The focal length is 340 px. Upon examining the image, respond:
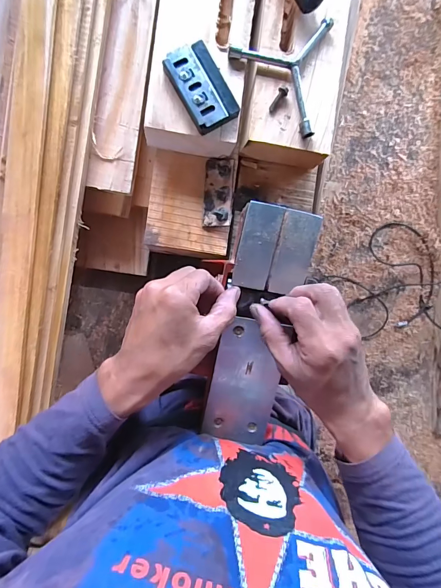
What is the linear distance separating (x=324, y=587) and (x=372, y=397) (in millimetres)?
156

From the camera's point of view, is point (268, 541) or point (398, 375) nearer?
point (268, 541)

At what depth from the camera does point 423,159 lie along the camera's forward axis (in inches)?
54.24

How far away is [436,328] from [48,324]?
58.96 inches

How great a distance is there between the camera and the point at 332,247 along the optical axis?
1372 millimetres

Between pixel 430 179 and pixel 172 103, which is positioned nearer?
pixel 172 103

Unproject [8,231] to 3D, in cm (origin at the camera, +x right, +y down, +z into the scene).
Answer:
(-22.8, -6.7, 37.0)

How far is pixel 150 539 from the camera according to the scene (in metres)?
0.235

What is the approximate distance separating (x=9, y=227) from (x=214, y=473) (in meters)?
0.329

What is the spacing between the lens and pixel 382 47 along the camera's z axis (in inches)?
52.17

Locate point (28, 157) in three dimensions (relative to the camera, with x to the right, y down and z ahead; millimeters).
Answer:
(-202, -143, 361)

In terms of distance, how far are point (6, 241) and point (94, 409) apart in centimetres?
21.2

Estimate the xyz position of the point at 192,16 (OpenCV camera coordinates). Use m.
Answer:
(-0.029, -0.286, 0.354)

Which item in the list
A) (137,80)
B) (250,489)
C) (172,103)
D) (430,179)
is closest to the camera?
(250,489)

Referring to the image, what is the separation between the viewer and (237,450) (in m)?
0.362

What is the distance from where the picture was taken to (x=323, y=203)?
1.339 meters

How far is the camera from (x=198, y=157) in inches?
15.77

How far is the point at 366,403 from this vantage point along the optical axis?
0.318 m

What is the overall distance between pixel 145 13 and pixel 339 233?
1.128 meters

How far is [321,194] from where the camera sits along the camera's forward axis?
1.339 m

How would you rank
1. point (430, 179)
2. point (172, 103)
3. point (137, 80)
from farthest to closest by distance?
point (430, 179), point (137, 80), point (172, 103)

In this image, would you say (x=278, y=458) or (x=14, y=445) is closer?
(x=14, y=445)

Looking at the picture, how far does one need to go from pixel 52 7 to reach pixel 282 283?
368mm
